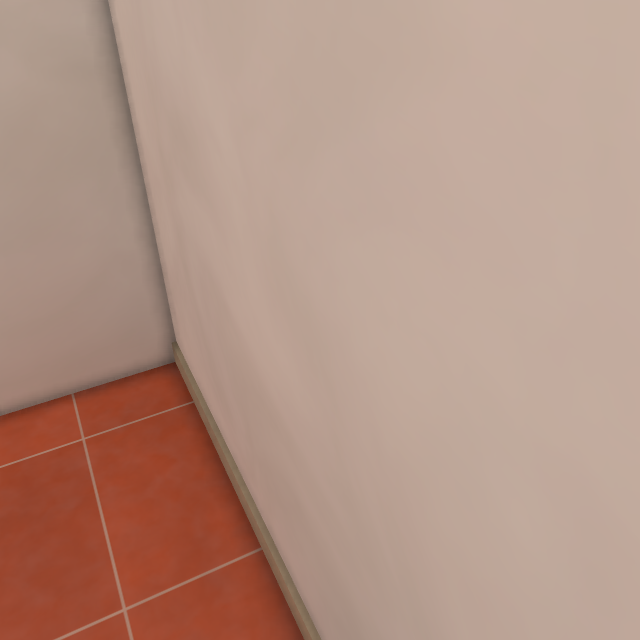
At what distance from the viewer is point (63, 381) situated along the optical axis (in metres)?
1.314

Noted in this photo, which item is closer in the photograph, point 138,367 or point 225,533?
point 225,533

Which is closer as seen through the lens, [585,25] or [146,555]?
[585,25]

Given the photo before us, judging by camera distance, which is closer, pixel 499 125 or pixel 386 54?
pixel 499 125

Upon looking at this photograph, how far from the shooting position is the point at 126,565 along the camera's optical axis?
101.2cm

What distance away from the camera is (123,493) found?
112.8 cm

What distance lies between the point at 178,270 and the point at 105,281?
0.780ft

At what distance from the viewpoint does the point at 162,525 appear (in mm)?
1073

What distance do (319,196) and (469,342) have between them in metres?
0.174

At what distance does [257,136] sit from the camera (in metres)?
0.508

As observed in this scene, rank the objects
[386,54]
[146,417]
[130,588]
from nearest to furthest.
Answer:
[386,54]
[130,588]
[146,417]

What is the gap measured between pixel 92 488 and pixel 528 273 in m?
1.085

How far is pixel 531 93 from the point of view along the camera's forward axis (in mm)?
225

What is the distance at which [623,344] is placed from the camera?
219 mm

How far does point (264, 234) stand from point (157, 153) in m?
0.467

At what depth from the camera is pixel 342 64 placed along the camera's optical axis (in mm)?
345

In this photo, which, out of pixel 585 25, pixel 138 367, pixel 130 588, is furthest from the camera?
pixel 138 367

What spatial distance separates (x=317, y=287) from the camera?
480 millimetres

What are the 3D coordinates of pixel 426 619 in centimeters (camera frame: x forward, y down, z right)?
(47.0, 23.8, 8.5)

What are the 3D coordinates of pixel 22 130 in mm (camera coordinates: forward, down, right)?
(1003, -321, -504)

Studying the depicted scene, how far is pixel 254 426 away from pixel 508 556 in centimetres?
56.5

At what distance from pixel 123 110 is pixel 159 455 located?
0.665 m

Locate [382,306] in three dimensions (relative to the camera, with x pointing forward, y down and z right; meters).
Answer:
(0.386, -0.009, 0.041)
